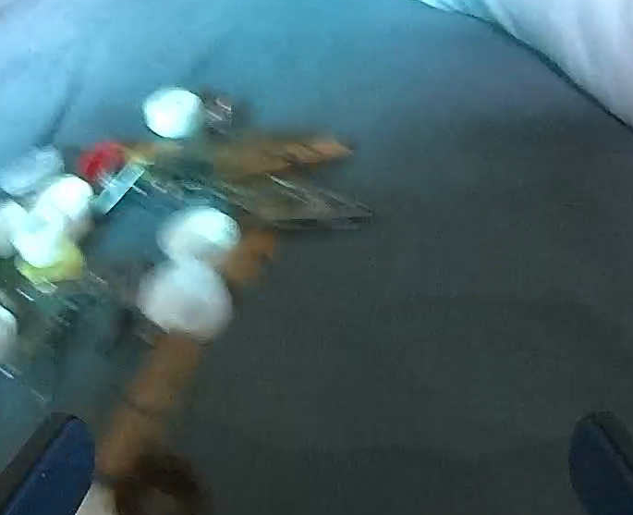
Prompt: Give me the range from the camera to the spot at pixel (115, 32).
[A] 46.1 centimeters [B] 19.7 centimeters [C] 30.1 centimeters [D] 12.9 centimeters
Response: A

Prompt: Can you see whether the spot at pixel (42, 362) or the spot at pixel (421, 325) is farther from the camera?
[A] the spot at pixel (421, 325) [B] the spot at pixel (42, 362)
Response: B

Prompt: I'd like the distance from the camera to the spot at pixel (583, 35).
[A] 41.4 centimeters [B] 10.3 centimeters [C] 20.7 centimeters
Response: C

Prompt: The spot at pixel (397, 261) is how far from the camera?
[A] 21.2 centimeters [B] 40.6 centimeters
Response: A

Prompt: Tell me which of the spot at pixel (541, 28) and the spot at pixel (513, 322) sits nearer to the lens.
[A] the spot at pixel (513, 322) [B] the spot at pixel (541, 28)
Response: A

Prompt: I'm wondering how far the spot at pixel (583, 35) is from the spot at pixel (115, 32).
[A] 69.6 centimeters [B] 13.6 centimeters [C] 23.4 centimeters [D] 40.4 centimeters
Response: D

